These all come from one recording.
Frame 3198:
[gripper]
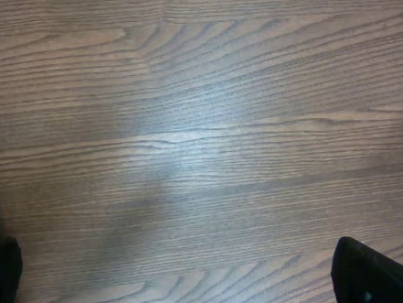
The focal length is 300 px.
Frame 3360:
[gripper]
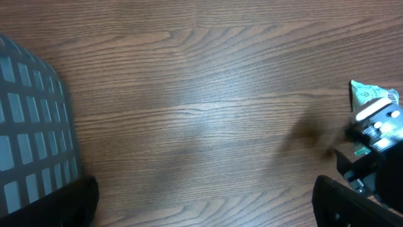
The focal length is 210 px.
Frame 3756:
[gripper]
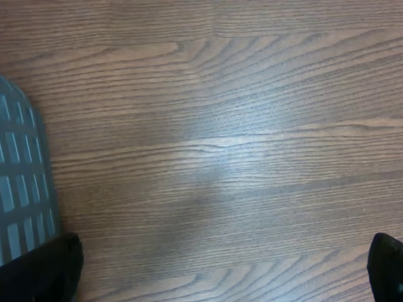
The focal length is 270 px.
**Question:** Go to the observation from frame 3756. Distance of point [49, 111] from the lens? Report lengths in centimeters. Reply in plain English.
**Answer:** Estimated at 32.9 centimeters.

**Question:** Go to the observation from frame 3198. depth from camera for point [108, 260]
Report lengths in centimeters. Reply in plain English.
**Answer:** I'd estimate 31.8 centimeters.

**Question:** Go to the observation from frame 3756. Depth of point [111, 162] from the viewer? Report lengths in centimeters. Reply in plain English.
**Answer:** Close to 33.0 centimeters.

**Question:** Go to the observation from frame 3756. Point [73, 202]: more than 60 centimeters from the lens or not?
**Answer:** no

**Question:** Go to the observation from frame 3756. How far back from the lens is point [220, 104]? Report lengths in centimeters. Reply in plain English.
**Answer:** 33.7 centimeters.

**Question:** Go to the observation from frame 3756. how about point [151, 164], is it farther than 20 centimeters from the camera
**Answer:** yes

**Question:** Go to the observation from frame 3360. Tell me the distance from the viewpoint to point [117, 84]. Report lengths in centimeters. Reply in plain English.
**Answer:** It's 32.2 centimeters away.

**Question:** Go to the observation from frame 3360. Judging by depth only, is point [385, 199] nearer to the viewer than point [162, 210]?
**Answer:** yes

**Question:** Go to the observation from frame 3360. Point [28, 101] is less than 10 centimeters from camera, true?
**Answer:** no

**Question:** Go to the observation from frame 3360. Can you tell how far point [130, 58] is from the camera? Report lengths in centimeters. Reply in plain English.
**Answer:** 32.5 centimeters from the camera.

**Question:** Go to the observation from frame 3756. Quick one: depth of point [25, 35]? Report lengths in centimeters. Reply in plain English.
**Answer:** 33.0 centimeters or so.

